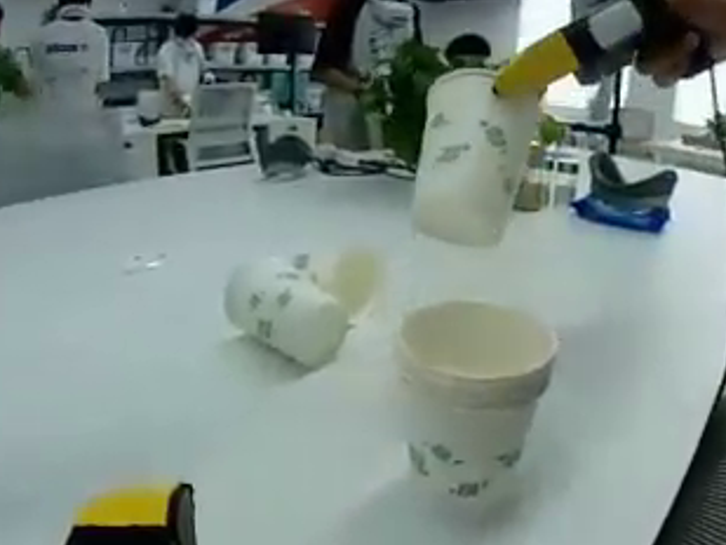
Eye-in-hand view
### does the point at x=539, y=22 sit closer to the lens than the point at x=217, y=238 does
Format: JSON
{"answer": false}

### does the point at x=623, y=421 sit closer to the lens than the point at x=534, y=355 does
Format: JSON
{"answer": false}

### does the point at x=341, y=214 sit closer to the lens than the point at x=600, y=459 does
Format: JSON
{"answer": false}

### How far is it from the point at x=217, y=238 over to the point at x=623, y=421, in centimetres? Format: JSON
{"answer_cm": 57.2}

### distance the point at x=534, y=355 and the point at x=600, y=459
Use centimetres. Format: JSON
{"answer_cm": 11.0}

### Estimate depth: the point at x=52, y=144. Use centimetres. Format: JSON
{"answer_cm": 97.5}

